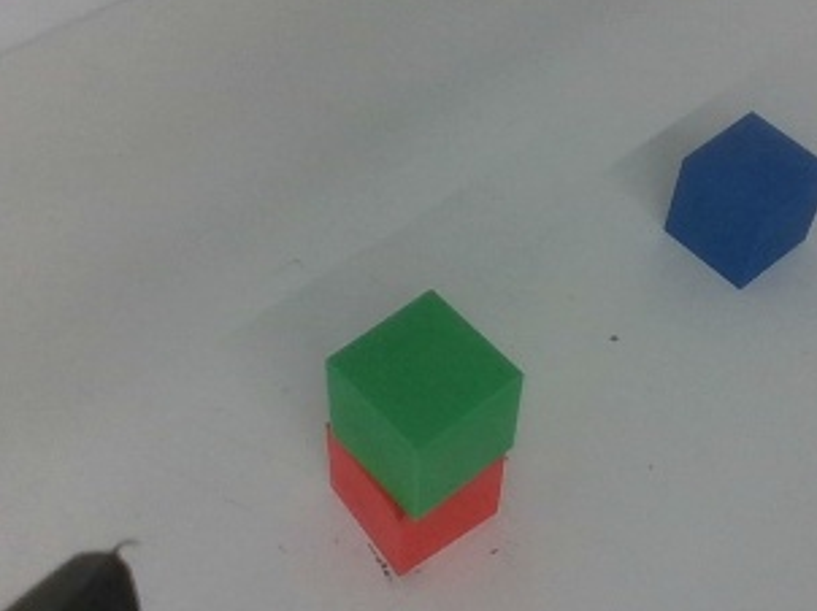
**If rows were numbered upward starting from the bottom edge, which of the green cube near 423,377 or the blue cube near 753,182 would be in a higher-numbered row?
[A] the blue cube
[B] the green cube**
[A]

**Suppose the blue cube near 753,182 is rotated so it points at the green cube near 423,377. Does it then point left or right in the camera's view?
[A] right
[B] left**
[B]

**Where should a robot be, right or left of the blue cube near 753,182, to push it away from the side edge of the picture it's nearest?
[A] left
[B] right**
[B]

